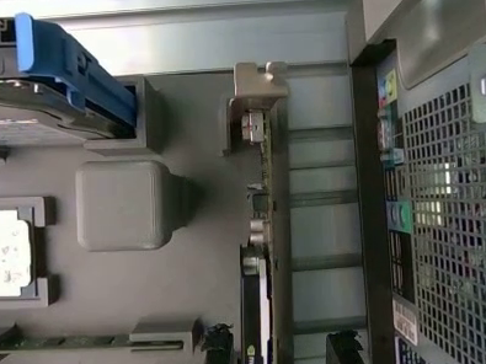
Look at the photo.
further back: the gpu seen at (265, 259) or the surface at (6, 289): The surface at (6, 289)
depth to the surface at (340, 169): 30.1 cm
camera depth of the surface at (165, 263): 29.5 cm
